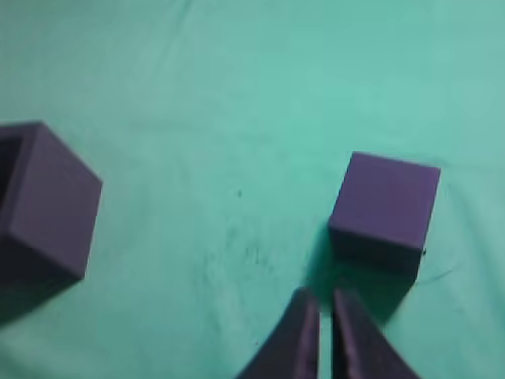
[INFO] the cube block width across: 54 mm.
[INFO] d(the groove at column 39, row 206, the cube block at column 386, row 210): 200 mm.
